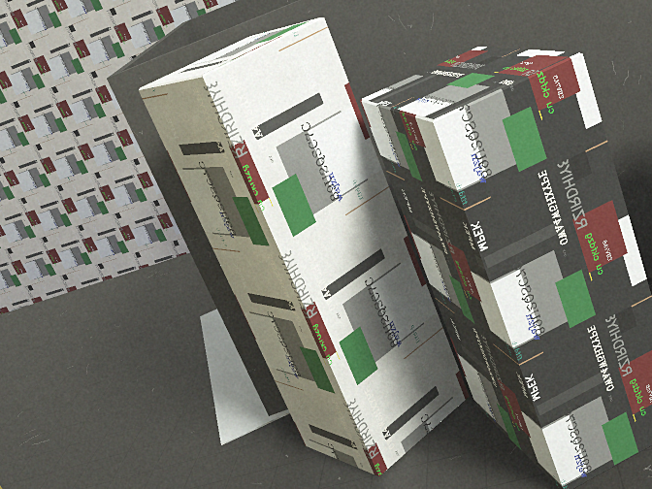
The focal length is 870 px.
Prompt: how far away is the box located at (x=531, y=254) from the camera in this shot
[mm] Just the number.
Response: 340

Prompt: Depth check: which is nearer the camera, the spot at (x=308, y=112) or the spot at (x=183, y=29)?
Response: spot at (x=308, y=112)

Prompt: the depth at the spot at (x=553, y=423)? [mm] Just the number.
Response: 362

Prompt: The spot at (x=258, y=418) nearer to the lens than the spot at (x=320, y=219)? Answer yes or no.
Response: No.

